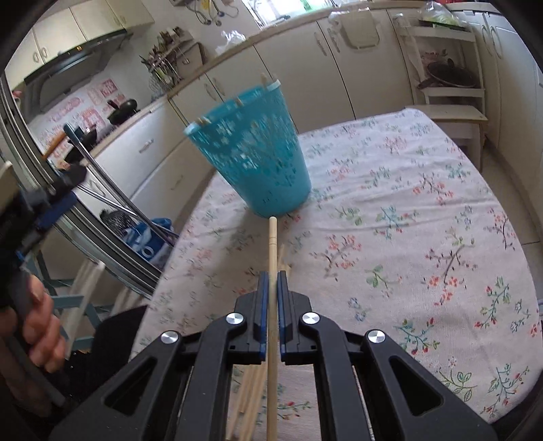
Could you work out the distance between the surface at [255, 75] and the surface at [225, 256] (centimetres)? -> Approximately 115 cm.
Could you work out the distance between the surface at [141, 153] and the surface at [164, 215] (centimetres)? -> Approximately 43 cm.
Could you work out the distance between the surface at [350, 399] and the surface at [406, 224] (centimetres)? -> Approximately 20 cm.
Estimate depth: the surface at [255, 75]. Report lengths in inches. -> 38 in, roughly.
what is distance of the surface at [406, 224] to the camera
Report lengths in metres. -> Depth: 0.19 m.
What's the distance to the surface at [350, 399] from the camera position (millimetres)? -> Maybe 40 mm.
